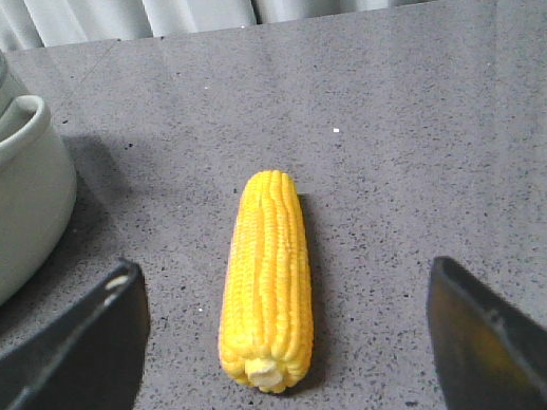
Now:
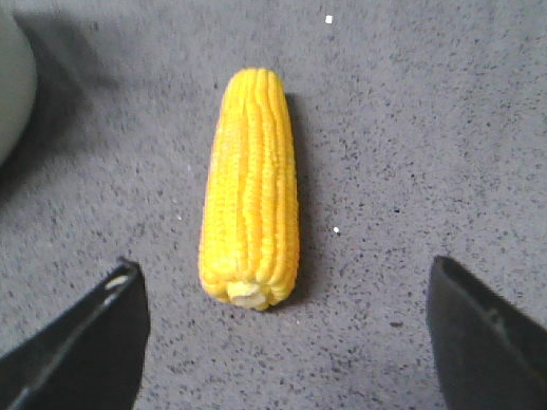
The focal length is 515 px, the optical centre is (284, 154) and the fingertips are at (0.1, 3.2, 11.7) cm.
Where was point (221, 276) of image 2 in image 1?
[239, 352]
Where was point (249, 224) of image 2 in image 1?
[265, 302]
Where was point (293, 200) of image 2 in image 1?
[305, 283]
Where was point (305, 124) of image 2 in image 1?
[317, 220]
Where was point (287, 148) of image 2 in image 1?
[300, 237]
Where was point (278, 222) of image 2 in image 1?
[292, 301]
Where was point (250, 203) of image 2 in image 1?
[265, 283]
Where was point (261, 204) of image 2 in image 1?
[276, 284]
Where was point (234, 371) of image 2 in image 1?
out of view
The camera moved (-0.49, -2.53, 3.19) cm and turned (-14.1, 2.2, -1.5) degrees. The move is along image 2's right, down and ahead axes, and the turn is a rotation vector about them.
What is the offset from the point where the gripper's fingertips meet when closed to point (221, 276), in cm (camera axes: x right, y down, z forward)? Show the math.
Same point in image 1: (239, 352)
Lens distortion: small
Without the rotation = (239, 352) rotated by (14.1, -2.2, 1.5) degrees = (219, 216)
Parallax in y = 216 - 276 = -60 px
Pixels from centre = 216 - 154 = 62 px
Depth = (focal length × move down - pixels from centre × move ahead) / parallax = (515 × (-2.53) - 62 × 3.19) / (-60) = (-1302.95 - 197.78) / (-60) = -1500.73 / (-60) = 25.0 cm
Right of the camera = (x - centre x) × depth / focal length = (221 - 284) × 25.0 / 515 = -3.1 cm
Down from the camera = (y - centre y) × depth / focal length = (276 - 154) × 25.0 / 515 = 5.9 cm
Offset = (right, down, depth) - fingertips = (-3.1, 5.9, 25.0) - (0.1, 3.2, 11.7) = (-3.2, 2.7, 13.3) cm
Between the fingers? no
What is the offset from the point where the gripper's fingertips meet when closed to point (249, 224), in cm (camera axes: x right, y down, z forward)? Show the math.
Same point in image 1: (265, 302)
Lens distortion: small
Without the rotation = (265, 302) rotated by (14.1, -2.2, 1.5) degrees = (244, 171)
Parallax in y = 171 - 224 = -53 px
Pixels from centre = 171 - 154 = 17 px
Depth = (focal length × move down - pixels from centre × move ahead) / parallax = (515 × (-2.53) - 17 × 3.19) / (-53) = (-1302.95 - 54.23) / (-53) = -1357.18 / (-53) = 25.6 cm
Right of the camera = (x - centre x) × depth / focal length = (249 - 284) × 25.6 / 515 = -1.7 cm
Down from the camera = (y - centre y) × depth / focal length = (224 - 154) × 25.6 / 515 = 3.5 cm
Offset = (right, down, depth) - fingertips = (-1.7, 3.5, 25.6) - (0.1, 3.2, 11.7) = (-1.8, 0.3, 13.9) cm
Between the fingers? no
